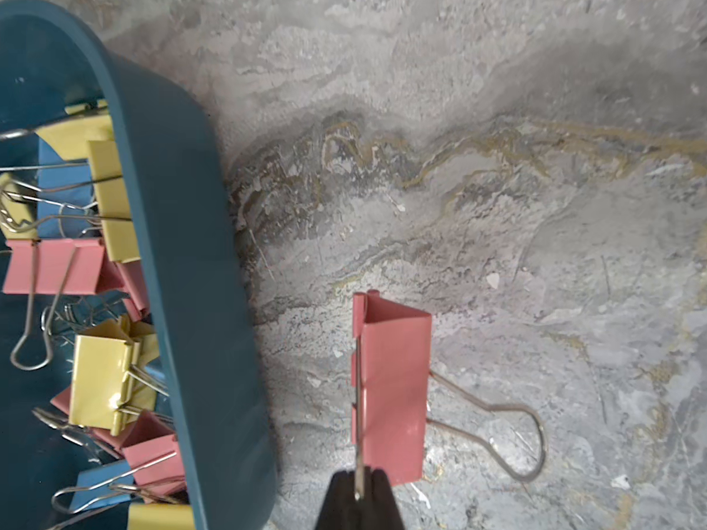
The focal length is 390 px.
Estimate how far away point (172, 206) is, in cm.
14.5
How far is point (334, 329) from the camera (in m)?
0.185
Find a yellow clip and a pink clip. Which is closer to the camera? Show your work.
Yellow clip: at (159, 526), depth ≈ 20.2 cm
Pink clip: at (394, 327), depth ≈ 12.4 cm
Depths: 12.4 < 20.2
Closer: pink clip
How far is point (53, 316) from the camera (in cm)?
23.7
